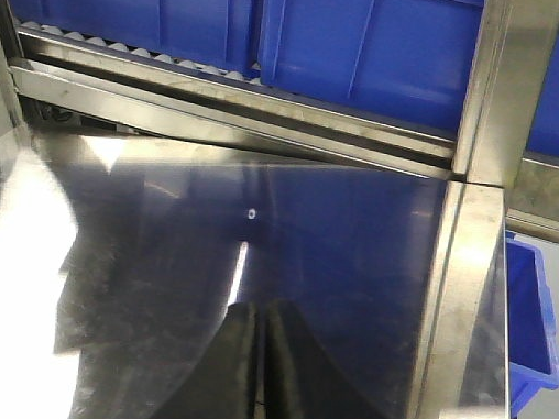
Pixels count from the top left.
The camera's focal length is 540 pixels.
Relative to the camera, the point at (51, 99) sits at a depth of 716 millimeters.
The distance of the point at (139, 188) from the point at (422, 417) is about 374 millimeters.
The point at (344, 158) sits 646 millimeters from the camera.
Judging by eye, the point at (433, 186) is 597 millimeters from the camera.
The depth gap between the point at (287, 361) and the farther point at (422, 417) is 279 millimeters.
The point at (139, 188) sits 596 millimeters from the camera.
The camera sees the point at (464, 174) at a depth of 605 millimeters.
